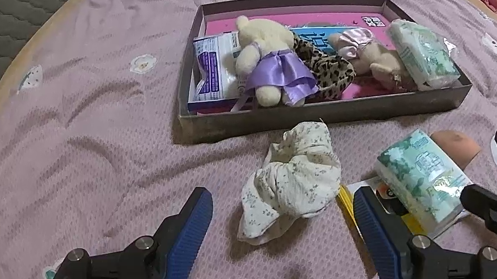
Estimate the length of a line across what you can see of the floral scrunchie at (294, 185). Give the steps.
Physical size ≈ 7.2 cm
Opposite edges: (241, 208), (335, 153)
Size in the image = √((335 − 241)² + (208 − 153)²) = 109 px
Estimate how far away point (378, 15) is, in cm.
38.1
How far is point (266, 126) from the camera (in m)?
0.211
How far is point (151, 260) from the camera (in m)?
0.069
